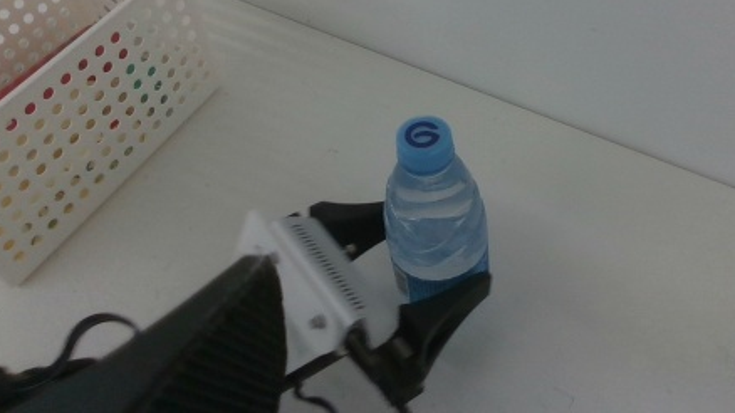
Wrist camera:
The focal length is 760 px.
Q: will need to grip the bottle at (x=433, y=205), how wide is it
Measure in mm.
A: 57
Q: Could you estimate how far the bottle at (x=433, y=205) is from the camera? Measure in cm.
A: 42.5
